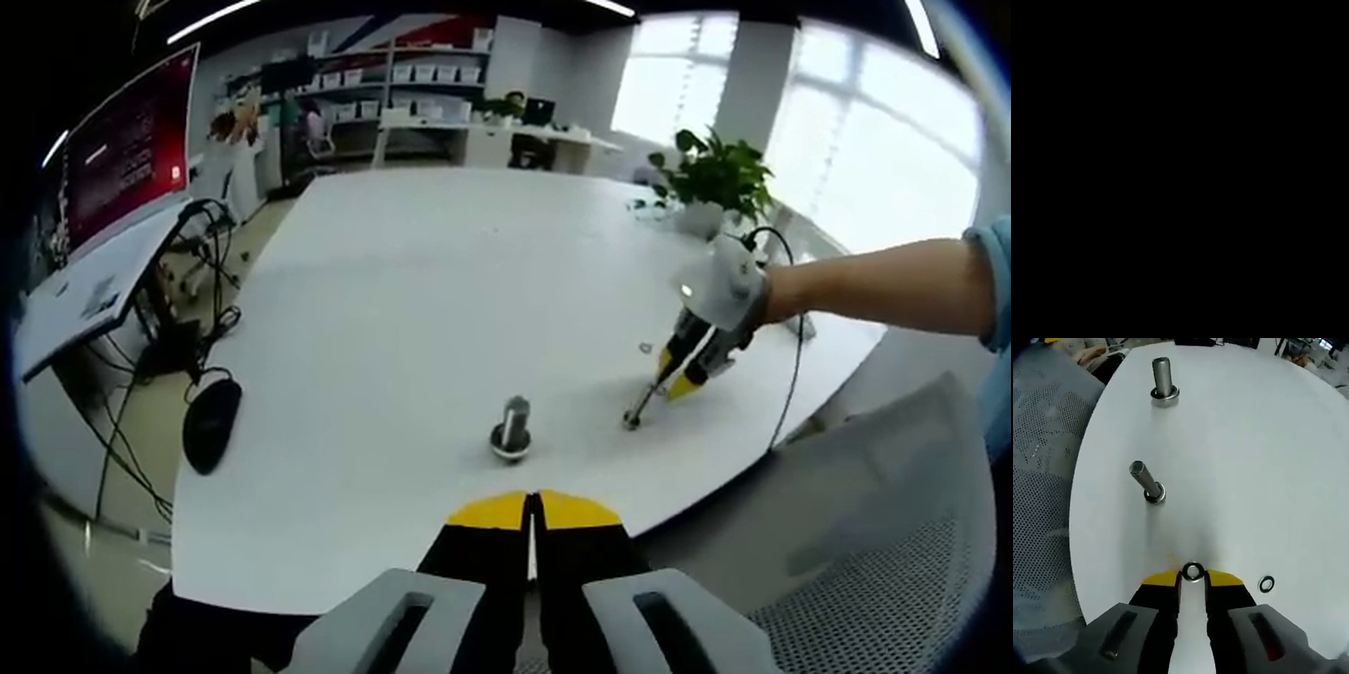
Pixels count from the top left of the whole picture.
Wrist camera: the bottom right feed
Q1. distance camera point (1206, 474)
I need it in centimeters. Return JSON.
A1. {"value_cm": 14.0}

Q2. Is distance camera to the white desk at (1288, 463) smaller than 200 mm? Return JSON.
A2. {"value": true}

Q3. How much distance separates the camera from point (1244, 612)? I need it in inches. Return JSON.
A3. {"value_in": 2.1}

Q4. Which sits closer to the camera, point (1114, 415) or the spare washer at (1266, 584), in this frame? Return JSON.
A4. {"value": "spare washer at (1266, 584)"}

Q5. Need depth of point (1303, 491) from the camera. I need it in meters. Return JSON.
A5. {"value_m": 0.132}

